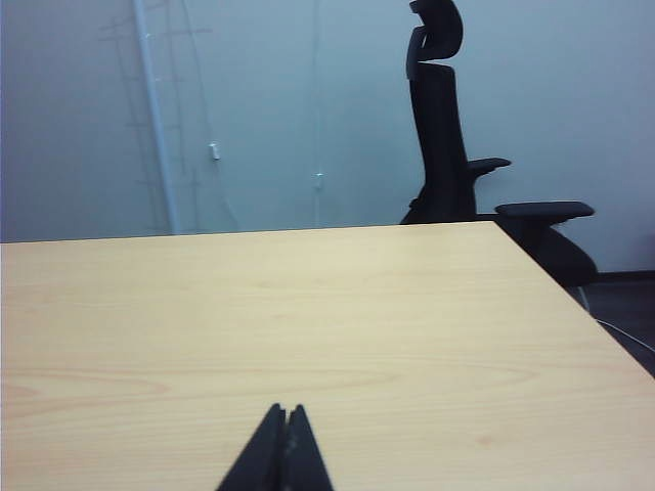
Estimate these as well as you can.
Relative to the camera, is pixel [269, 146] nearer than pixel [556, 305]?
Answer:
no
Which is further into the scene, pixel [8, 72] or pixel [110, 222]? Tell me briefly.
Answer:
That would be pixel [110, 222].
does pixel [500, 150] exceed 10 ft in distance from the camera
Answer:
no
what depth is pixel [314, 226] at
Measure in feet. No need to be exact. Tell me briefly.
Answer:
The depth is 7 ft.
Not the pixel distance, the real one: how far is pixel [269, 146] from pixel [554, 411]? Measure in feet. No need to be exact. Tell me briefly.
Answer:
Approximately 6 ft.
